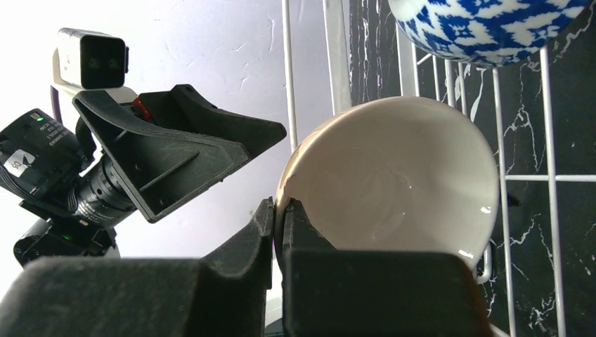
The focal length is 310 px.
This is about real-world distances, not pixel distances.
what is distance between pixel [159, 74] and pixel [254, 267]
60.9 cm.
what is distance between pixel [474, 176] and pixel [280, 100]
51.1 cm.
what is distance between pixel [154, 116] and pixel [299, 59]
39.9 cm.
